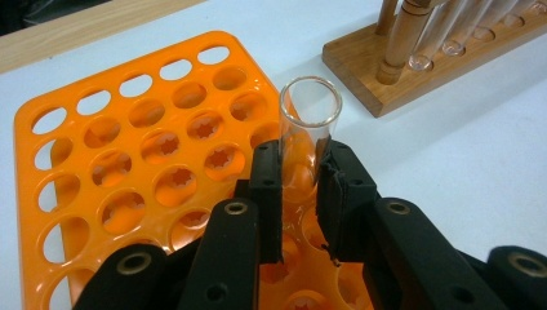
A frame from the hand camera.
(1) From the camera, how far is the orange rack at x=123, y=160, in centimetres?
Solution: About 12.7 centimetres.
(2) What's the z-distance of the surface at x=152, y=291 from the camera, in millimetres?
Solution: 53 millimetres, roughly.
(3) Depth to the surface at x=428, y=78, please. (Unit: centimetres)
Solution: Approximately 18.5 centimetres.
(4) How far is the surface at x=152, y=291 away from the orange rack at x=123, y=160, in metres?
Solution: Estimated: 0.090 metres.
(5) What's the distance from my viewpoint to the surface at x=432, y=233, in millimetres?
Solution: Roughly 61 millimetres from the viewpoint.
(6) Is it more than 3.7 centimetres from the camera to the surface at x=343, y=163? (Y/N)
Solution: Y.
